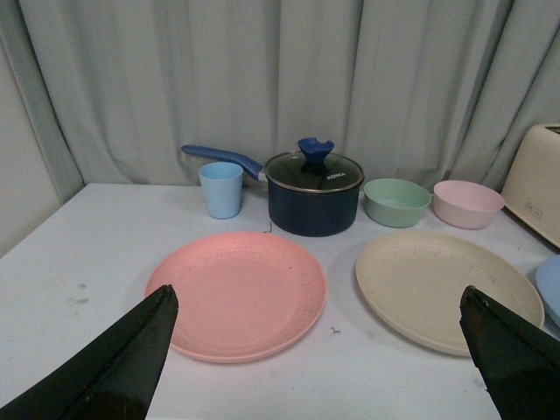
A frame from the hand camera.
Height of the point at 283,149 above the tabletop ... 9.5 centimeters.
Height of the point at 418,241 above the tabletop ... 1.9 centimeters.
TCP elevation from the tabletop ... 26.2 centimeters.
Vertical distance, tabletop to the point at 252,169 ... 7.8 centimeters.
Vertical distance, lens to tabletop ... 33.3 centimeters.
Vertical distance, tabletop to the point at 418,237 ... 2.3 centimeters.
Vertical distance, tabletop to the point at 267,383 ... 0.0 centimeters.
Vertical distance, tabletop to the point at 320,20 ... 31.3 centimeters.
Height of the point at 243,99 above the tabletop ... 18.8 centimeters.
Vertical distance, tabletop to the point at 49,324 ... 0.0 centimeters.
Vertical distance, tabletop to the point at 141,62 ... 24.9 centimeters.
